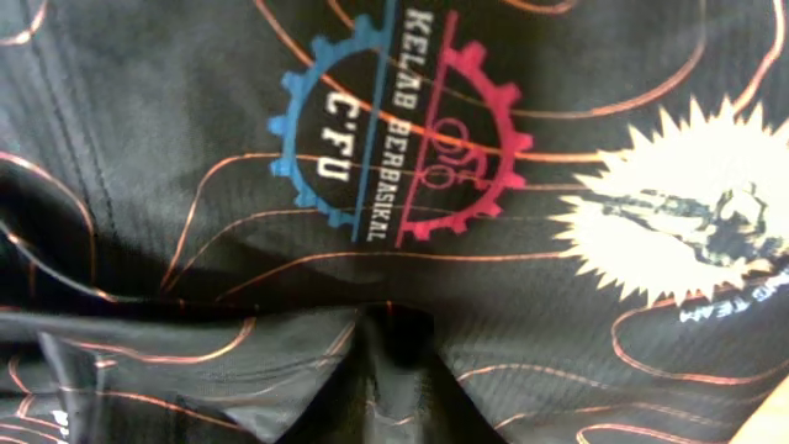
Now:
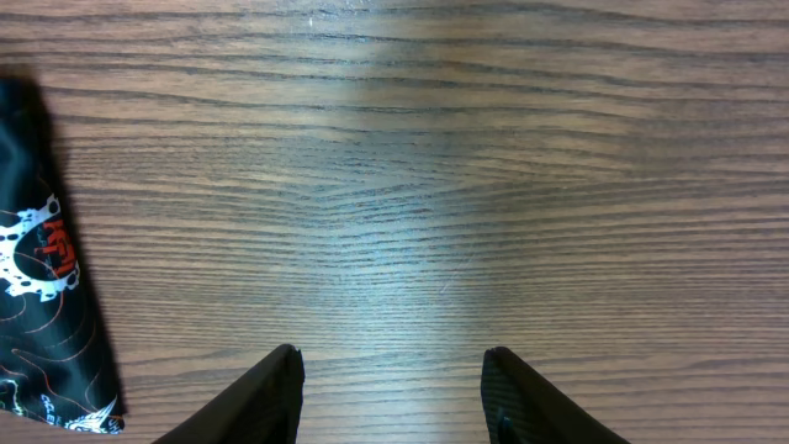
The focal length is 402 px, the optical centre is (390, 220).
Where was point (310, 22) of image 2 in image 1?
out of view
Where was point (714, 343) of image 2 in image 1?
out of view
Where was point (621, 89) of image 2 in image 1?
out of view
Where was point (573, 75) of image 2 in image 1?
out of view
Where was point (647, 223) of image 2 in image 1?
out of view
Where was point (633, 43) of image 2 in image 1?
out of view
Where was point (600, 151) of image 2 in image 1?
out of view
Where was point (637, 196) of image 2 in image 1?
out of view
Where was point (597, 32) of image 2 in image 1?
out of view
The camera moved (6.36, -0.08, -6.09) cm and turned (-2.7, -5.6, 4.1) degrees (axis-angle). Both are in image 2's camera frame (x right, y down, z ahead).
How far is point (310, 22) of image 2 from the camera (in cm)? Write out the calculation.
In image 1: out of view, so can't triangulate
Estimated depth ≈ 12.2 cm
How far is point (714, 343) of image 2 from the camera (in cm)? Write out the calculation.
In image 1: out of view, so can't triangulate
Estimated depth ≈ 18.1 cm
